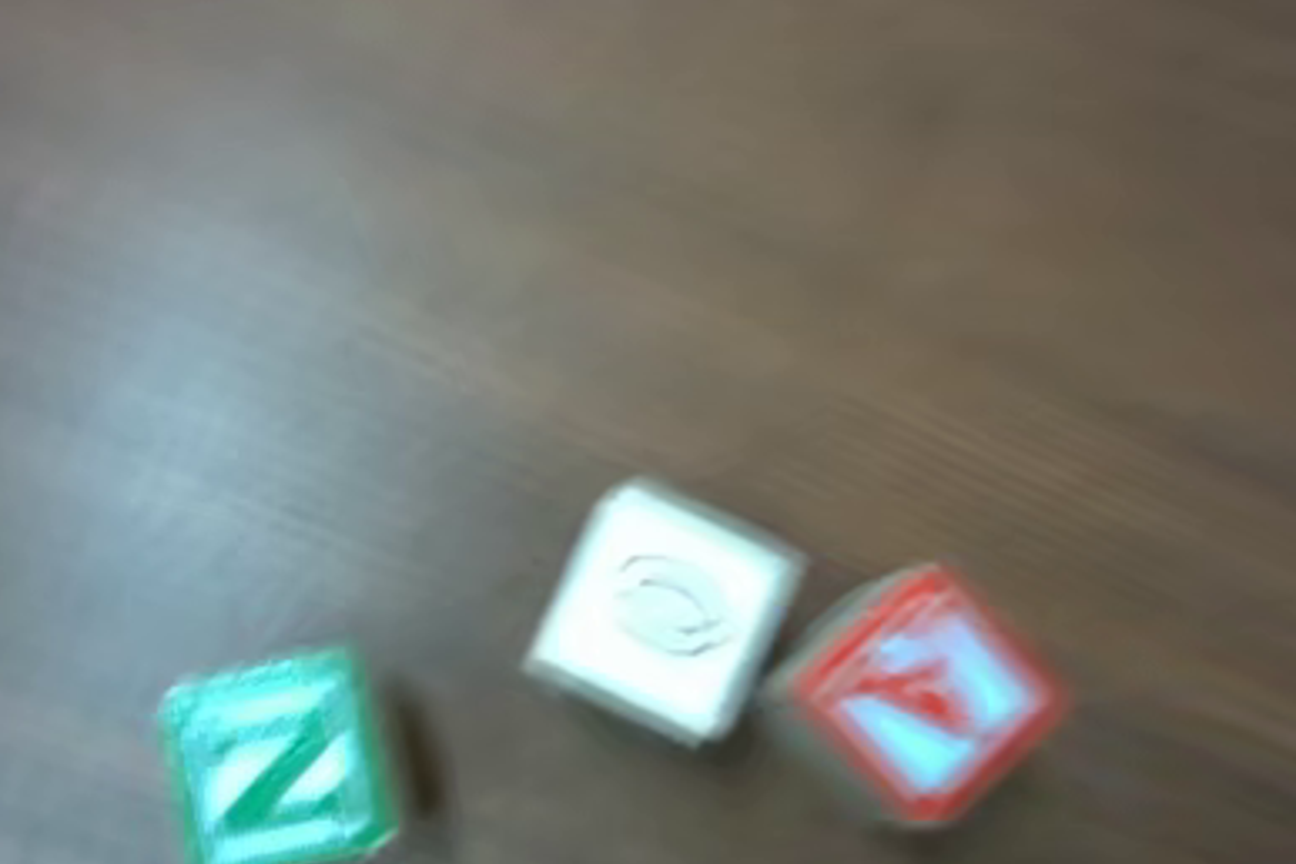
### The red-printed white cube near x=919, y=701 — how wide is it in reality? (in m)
Around 0.033 metres across.

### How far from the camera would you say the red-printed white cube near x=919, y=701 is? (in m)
I'd say 0.161 metres.

